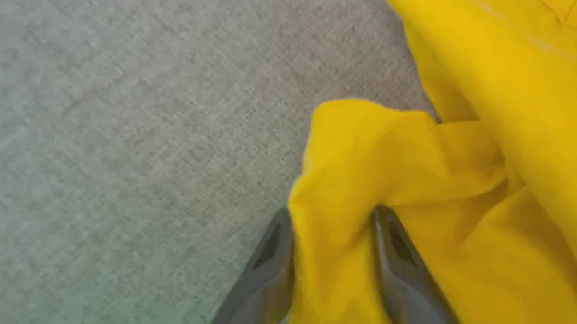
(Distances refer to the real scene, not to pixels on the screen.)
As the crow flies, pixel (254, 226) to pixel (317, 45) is 5.2 cm.
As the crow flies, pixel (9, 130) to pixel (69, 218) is 2.6 cm.
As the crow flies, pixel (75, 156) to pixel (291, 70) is 5.6 cm.
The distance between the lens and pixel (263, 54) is 9.7 cm.
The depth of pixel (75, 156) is 9.1 cm.
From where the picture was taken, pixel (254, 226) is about 8.8 cm away.
